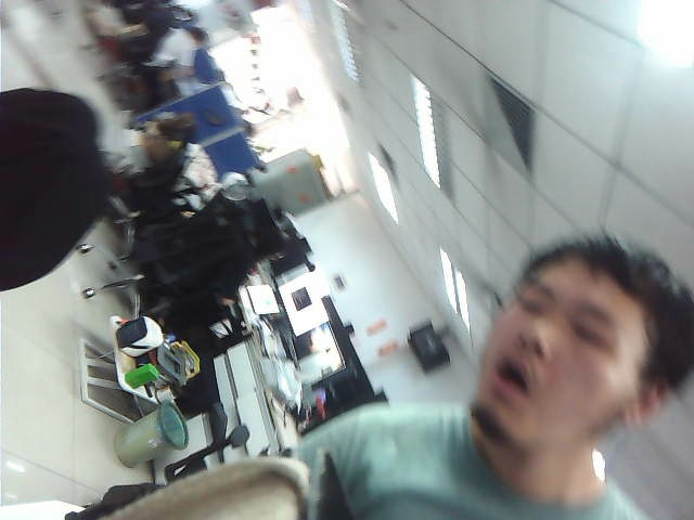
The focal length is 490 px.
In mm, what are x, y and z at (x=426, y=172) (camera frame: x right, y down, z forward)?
(761, -962, 5318)

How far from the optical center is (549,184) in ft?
10.54

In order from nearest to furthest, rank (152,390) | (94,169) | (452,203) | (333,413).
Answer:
(94,169)
(152,390)
(333,413)
(452,203)

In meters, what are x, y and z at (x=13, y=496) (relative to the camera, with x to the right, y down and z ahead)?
(-1.266, 0.870, 1.806)

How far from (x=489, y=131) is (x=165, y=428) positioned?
2.93m

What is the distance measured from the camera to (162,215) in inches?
152.58

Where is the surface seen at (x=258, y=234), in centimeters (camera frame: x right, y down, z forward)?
(-71.5, -19.8, 359.9)

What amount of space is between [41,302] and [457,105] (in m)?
3.19

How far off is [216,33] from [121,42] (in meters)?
1.38

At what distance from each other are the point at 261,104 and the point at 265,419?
5.22 meters

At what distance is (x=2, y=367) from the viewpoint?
2.08 metres

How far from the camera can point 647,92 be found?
2.15 metres

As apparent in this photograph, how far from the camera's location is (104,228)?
3788 mm

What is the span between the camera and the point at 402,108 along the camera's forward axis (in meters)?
5.20

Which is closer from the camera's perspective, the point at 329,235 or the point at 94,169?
the point at 94,169

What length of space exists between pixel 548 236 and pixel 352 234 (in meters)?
4.24

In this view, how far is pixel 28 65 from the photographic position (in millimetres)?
3783

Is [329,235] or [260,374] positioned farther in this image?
[329,235]

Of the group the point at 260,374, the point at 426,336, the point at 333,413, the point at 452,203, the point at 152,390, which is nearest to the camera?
the point at 152,390

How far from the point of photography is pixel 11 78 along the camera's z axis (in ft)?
11.16

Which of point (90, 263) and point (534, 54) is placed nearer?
point (534, 54)

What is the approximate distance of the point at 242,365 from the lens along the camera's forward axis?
3.27m

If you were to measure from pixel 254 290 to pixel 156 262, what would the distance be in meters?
0.83
